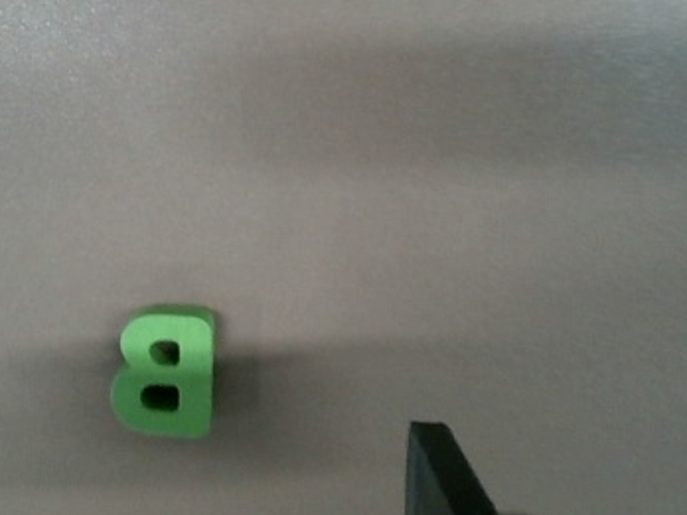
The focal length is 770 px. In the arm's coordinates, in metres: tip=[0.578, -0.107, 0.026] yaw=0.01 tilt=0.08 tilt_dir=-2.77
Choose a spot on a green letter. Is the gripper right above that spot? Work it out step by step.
Green letter: at (160, 391)
Going straight down, the gripper lands at: (196, 412)
Offset right in the image ≈ -0.009 m
Offset up in the image ≈ 0.003 m
Image right, in the arm's axes = (cos(yaw), sin(yaw)) = (cos(0.01), sin(0.01)) = (1.000, 0.010)
Image up, in the arm's axes = (-sin(yaw), cos(yaw)) = (-0.010, 1.000)
Move = offset right × image right + offset up × image up = -0.009 × (1.000, 0.010) + 0.003 × (-0.010, 1.000) = (-0.009, 0.003) m
Goal = tip + move = (0.578, -0.107) + (-0.009, 0.003) = (0.569, -0.104) m
Length of the move = √((-0.009)² + 0.003²) = 0.009 m
Lined up (within 0.02 m)? 0.009 < 0.02, so yes
